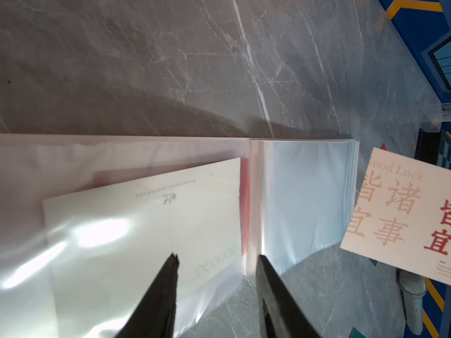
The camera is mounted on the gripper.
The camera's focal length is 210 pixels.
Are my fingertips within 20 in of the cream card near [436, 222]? Yep.
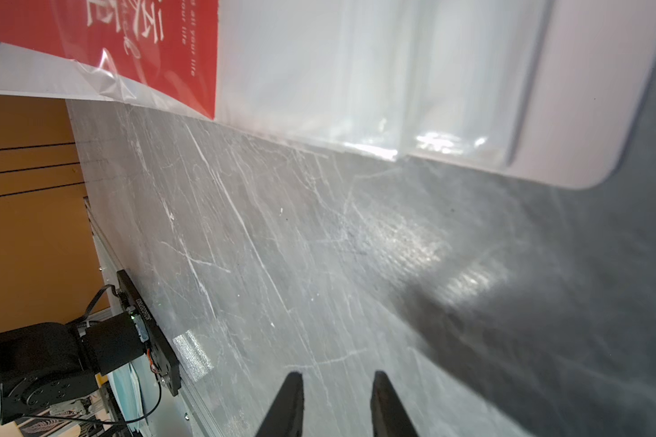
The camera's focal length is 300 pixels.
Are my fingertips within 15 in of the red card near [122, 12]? Yep.
